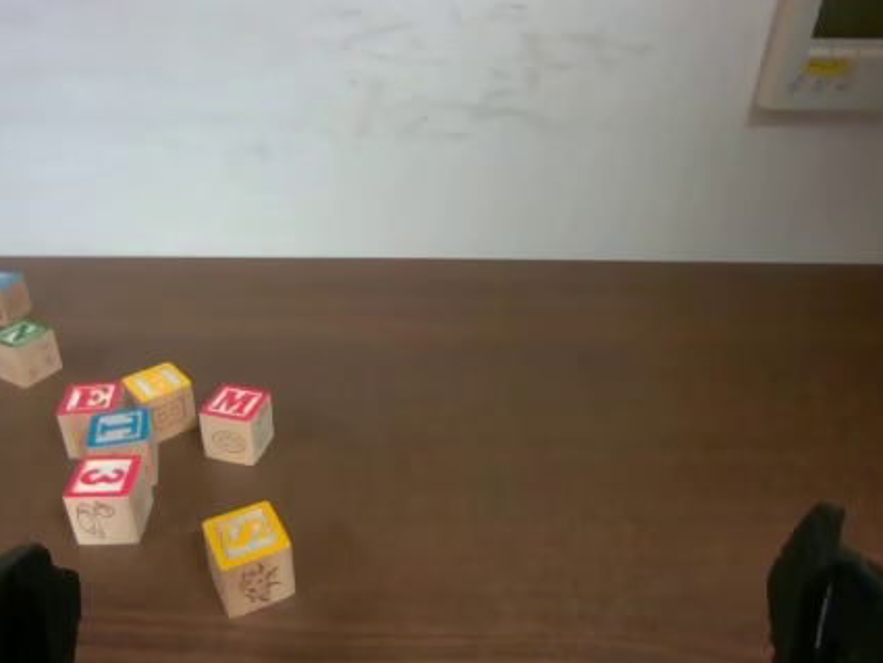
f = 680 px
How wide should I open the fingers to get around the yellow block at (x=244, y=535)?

about 1.2 inches

